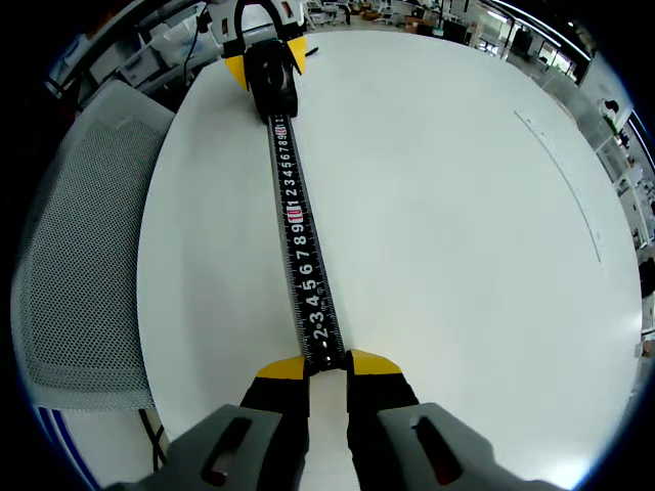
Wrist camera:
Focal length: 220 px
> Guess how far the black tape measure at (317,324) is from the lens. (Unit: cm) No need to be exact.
12 centimetres.
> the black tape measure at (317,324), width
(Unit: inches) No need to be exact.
1 inch.
